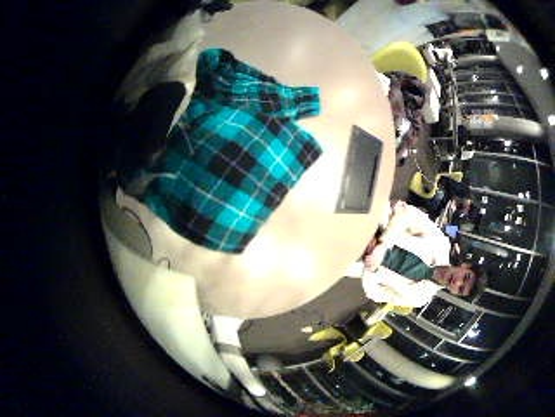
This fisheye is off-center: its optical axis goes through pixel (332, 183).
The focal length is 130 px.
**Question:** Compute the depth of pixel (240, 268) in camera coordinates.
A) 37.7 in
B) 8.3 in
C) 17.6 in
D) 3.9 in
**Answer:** B

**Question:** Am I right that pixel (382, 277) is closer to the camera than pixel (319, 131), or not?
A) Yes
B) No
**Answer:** B

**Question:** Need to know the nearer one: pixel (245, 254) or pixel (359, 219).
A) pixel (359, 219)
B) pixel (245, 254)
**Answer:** B

